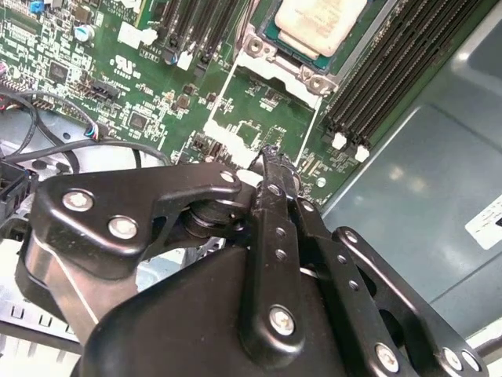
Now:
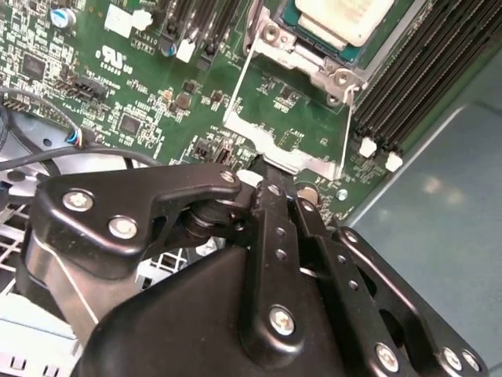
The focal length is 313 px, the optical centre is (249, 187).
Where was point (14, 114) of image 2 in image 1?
[40, 112]
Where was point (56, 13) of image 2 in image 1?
[78, 30]
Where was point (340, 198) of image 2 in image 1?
[320, 185]
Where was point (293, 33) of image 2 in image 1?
[274, 45]
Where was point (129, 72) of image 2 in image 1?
[138, 77]
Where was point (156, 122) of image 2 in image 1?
[160, 119]
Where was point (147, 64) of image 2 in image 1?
[152, 71]
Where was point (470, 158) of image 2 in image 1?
[421, 150]
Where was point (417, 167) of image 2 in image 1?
[385, 158]
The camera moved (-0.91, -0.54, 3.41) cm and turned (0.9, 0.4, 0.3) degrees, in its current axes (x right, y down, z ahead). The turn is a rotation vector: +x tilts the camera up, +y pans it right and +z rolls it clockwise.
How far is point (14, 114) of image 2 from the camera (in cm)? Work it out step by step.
Same point in image 1: (40, 112)
Lens distortion: small
Corrected for the turn = (40, 112) rotated by (-0.9, -0.4, -0.3) degrees = (37, 118)
Shift in x = 37 − 14 = 23 px
Pixels from centre = 37 − 249 = -212 px
Depth = (focal length × move right − pixels from centre × move ahead) ÷ shift = (313 × (-0.91) − (-212) × 3.41) ÷ 23 = (-284.83 − (-722.92)) ÷ 23 = 438.09 ÷ 23 = 19.0 cm
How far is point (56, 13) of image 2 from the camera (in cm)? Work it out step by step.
Same point in image 1: (78, 30)
Lens distortion: small
Corrected for the turn = (78, 30) rotated by (-0.9, -0.4, -0.3) degrees = (76, 36)
Shift in y = 36 − 13 = 23 px
Pixels from centre = 36 − 187 = -151 px
Depth = (focal length × move down − pixels from centre × move ahead) ÷ shift = (313 × (-0.54) − (-151) × 3.41) ÷ 23 = (-169.02 − (-514.91)) ÷ 23 = 345.89 ÷ 23 = 15.0 cm
